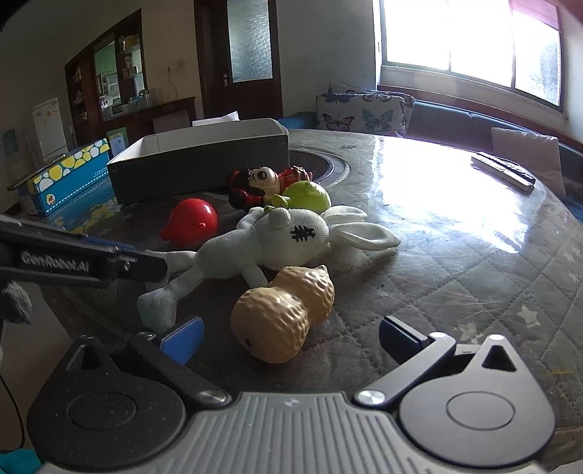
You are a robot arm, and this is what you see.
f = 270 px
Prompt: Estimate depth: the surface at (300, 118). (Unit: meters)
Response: 1.637 meters

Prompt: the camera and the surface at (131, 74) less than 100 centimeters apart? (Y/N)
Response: N

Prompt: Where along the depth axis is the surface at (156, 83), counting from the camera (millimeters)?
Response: 2268 millimeters

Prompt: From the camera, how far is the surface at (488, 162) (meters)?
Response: 0.452 meters

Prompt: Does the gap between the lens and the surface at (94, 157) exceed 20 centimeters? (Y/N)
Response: Y

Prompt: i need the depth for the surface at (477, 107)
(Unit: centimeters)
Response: 164.4 centimeters

